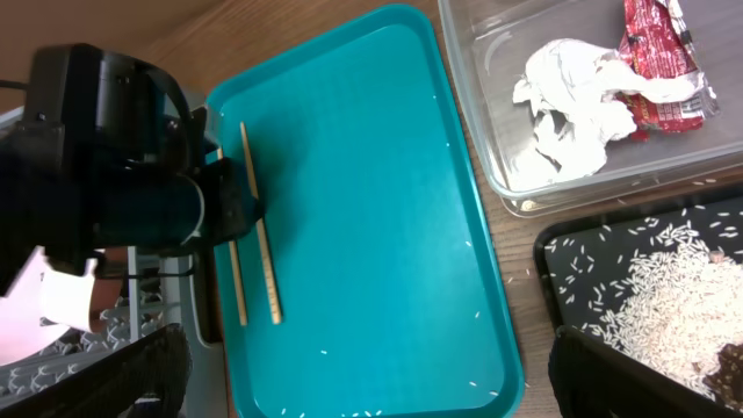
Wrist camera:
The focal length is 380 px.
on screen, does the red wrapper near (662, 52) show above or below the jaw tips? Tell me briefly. In the photo, the red wrapper near (662, 52) is above the jaw tips.
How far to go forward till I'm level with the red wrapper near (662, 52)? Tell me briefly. Around 0.229 meters forward.
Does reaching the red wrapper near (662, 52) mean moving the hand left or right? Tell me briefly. Right, I think.
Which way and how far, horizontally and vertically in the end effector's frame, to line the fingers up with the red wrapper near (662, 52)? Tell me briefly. Move 0.216 meters right and 0.061 meters up.
